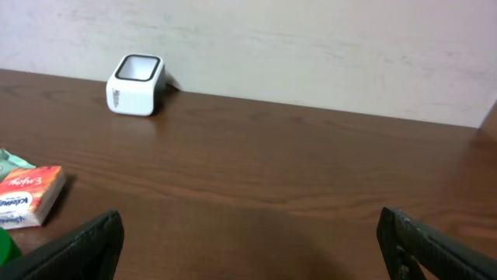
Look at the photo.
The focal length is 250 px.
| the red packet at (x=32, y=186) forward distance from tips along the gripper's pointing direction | 15.0 cm |
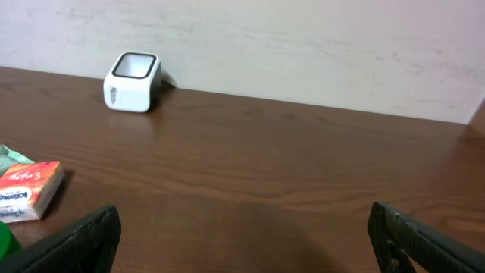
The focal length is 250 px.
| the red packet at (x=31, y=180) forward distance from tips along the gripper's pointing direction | 15.0 cm |
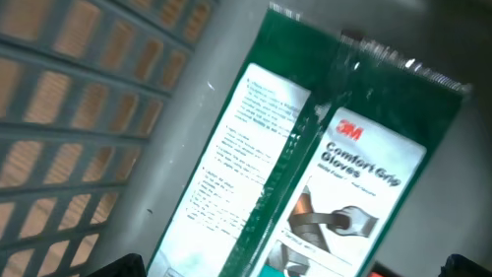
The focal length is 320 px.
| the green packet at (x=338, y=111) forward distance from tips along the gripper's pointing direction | 12.8 cm |
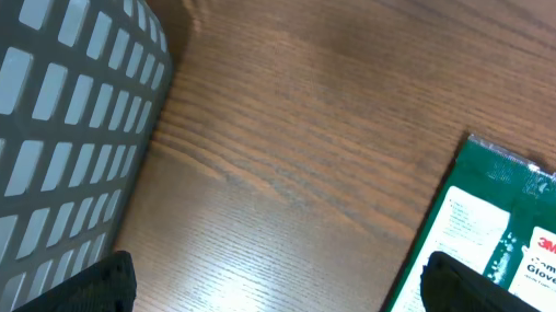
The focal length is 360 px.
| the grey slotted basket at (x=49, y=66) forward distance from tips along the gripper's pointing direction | 8.4 cm |
